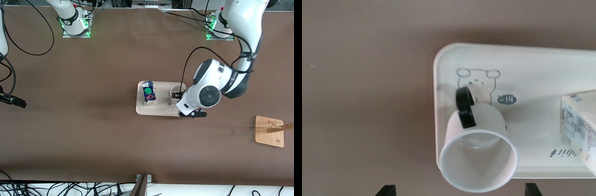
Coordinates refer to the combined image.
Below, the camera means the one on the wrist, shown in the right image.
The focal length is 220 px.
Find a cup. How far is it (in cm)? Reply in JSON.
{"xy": [478, 147], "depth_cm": 35.5}
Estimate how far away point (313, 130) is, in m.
0.331
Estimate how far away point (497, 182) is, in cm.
28.3
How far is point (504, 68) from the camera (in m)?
0.300
